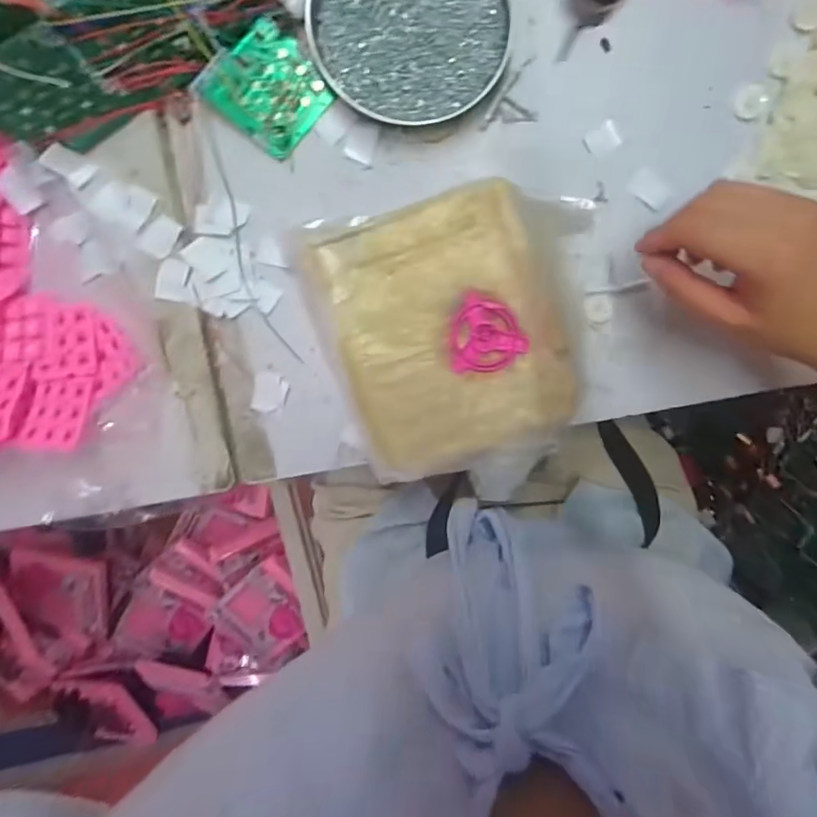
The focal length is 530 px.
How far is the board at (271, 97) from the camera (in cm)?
37.0
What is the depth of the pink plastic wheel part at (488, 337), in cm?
37.4
